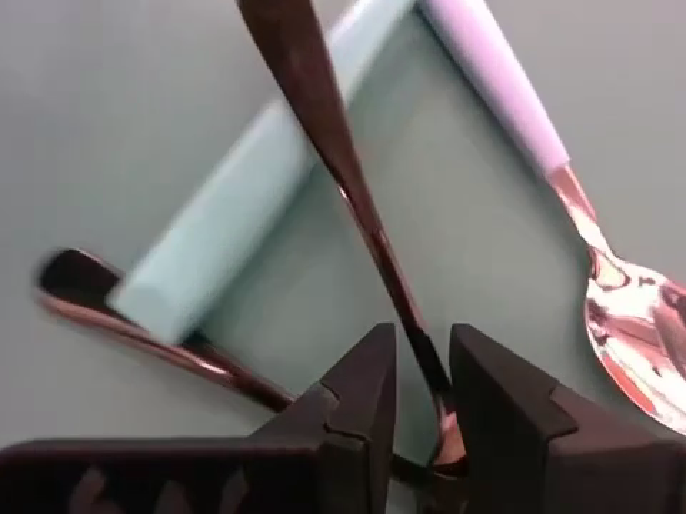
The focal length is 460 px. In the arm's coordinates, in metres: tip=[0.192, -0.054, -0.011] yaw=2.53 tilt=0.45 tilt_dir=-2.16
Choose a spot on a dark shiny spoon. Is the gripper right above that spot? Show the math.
Dark shiny spoon: pixel (348, 170)
Where the gripper would land: (424, 342)
Error right in the image ~ -0.018 m
Error up in the image ~ 0.040 m
Image right, in the arm's axes = (cos(yaw), sin(yaw)) = (cos(2.53), sin(2.53)) = (-0.819, 0.574)
Image up, in the arm's axes = (-sin(yaw), cos(yaw)) = (-0.574, -0.819)
Move = error right * image right + error up * image up = -0.018 * (-0.819, 0.574) + 0.040 * (-0.574, -0.819) = (-0.008, -0.043) m
New position = tip + move = (0.192, -0.054) + (-0.008, -0.043) = (0.184, -0.097) m
Length of the move = sqrt((-0.008)**2 + (-0.043)**2) = 0.044 m
Lined up (within 0.02 m)? 0.044 >= 0.02, so no
